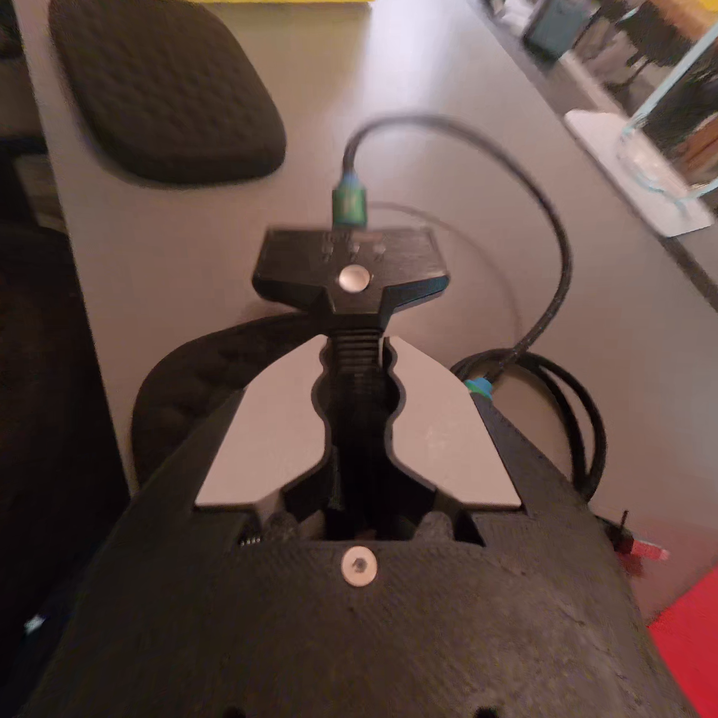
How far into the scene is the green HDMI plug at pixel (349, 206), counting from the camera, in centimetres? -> It's 15.5 cm away.
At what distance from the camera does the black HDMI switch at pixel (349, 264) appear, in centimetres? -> Its depth is about 13.9 cm.
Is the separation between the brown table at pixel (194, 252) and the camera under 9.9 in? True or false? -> true
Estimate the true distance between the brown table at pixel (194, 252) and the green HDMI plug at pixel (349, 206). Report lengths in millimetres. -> ~103 mm
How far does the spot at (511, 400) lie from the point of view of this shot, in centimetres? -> 21.6 cm, roughly.
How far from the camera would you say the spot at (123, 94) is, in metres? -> Depth: 0.191 m.
